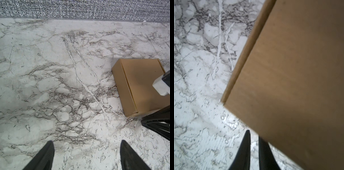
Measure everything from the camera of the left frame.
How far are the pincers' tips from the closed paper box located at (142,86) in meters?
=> about 0.233 metres
